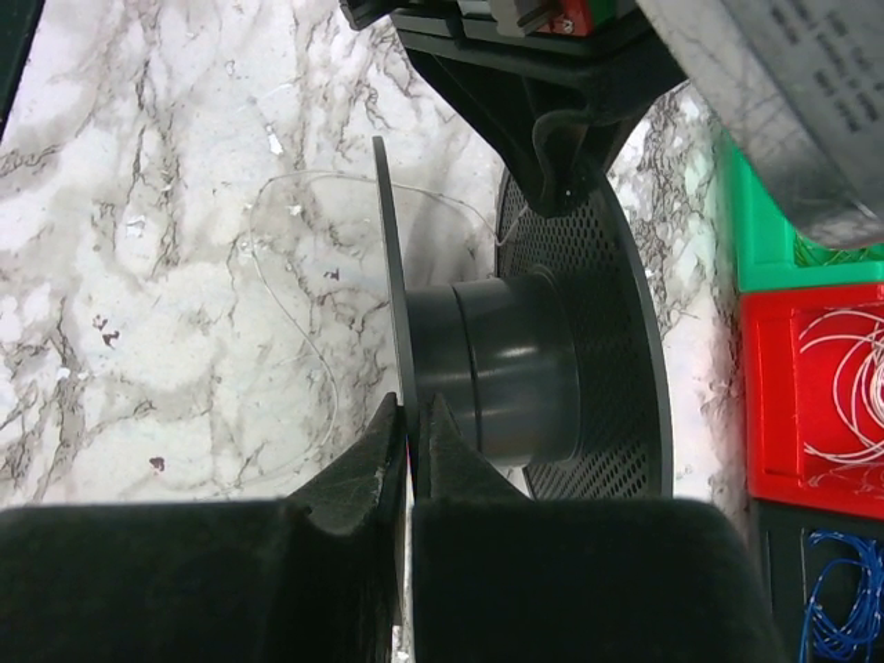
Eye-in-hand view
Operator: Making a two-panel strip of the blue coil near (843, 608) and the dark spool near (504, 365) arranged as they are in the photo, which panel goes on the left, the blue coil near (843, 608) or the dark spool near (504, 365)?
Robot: The dark spool.
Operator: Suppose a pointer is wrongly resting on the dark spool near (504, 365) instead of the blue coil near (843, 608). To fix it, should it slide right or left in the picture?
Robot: Right.
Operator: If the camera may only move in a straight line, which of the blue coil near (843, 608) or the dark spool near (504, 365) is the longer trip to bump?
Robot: The blue coil.
